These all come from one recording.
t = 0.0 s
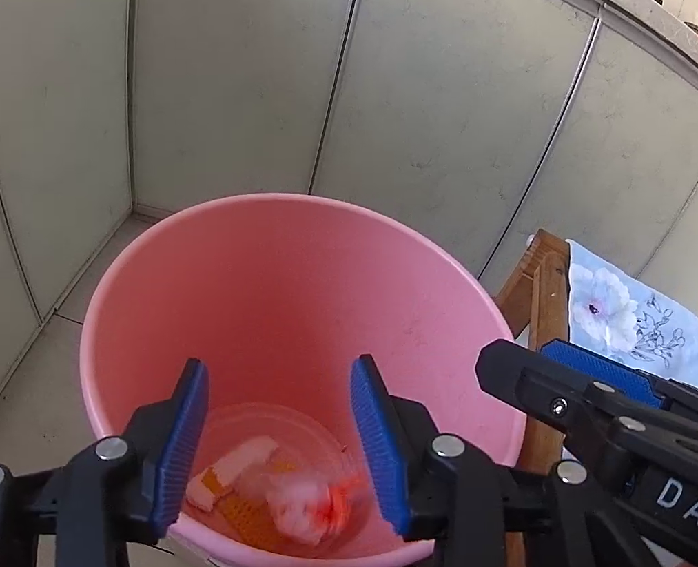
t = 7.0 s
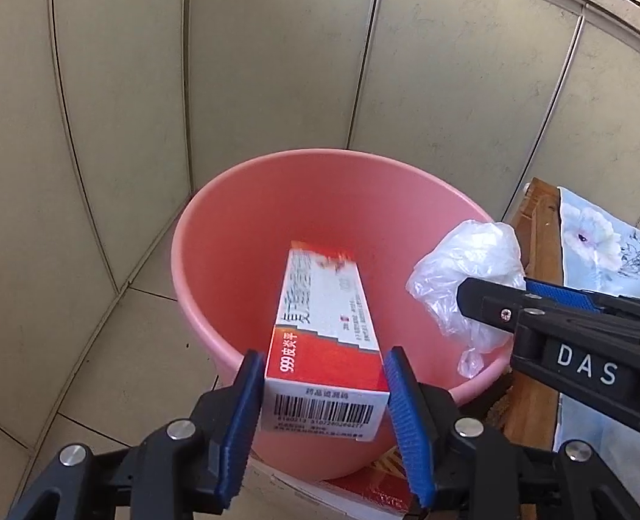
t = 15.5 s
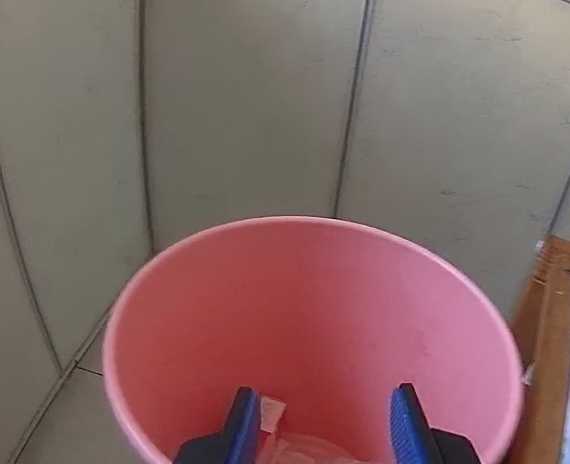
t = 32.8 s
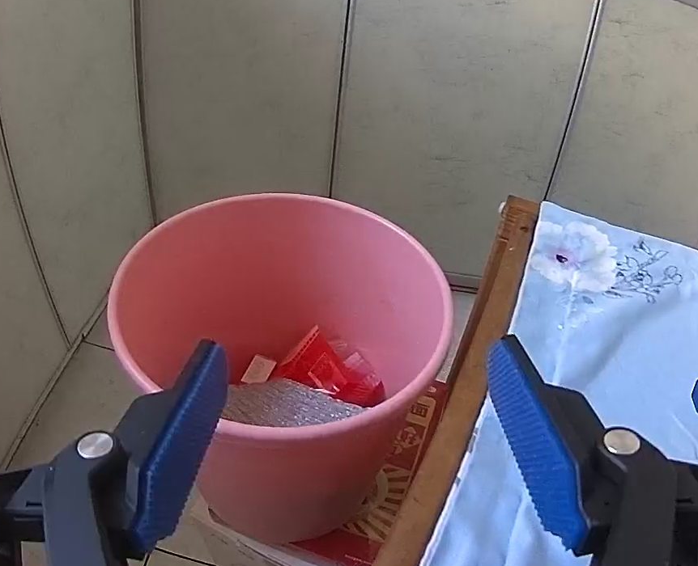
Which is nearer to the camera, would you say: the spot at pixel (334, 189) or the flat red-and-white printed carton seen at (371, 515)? The flat red-and-white printed carton seen at (371, 515).
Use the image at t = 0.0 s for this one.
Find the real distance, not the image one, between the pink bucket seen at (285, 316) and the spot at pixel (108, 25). Just about 578 mm.
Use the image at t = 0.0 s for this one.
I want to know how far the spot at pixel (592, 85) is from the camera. Estimated at 590 mm.
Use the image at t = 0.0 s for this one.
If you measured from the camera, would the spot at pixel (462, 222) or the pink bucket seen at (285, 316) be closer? The pink bucket seen at (285, 316) is in front.
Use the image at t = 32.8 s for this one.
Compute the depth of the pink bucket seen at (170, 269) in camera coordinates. The camera is 358 mm from the pink bucket seen at (170, 269).
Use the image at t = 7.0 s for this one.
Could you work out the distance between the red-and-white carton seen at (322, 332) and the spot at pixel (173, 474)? Straight line: 83 mm.
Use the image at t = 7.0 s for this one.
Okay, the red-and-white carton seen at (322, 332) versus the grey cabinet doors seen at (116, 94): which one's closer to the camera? Looks like the red-and-white carton.
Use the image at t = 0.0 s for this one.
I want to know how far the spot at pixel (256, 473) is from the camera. Looks like 341 mm.
